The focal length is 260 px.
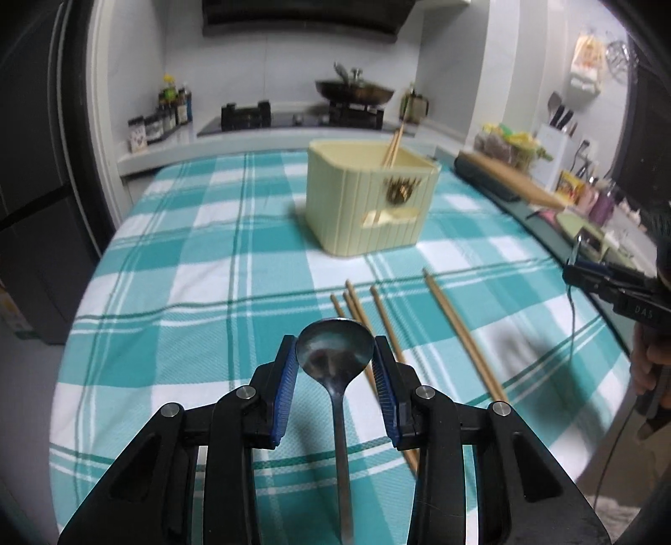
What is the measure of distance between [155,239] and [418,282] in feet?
1.322

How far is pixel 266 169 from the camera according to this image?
22.36 inches

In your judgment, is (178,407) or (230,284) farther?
(230,284)

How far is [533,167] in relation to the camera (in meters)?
0.728

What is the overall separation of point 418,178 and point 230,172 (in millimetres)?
453

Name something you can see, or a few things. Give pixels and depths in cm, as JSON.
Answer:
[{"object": "checked tablecloth", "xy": [188, 293], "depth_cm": 27.1}, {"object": "round-bowled spoon", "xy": [335, 352], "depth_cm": 10.7}]

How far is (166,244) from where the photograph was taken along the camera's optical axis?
33.3 cm

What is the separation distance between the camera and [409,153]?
36.2 centimetres

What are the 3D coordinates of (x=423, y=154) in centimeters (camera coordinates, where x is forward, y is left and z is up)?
(77.7, -30.9, 42.3)

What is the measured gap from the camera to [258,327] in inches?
9.92

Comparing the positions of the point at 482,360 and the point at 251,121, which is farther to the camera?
the point at 251,121

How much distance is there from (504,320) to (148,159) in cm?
88.6

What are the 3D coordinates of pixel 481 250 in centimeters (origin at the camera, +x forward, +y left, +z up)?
(40.3, -26.2, 4.9)

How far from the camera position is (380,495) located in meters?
0.142

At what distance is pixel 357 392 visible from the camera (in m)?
0.211

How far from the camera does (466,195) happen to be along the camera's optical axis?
59.1 cm

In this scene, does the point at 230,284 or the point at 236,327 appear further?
the point at 230,284

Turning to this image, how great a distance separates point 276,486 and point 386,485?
0.084 meters
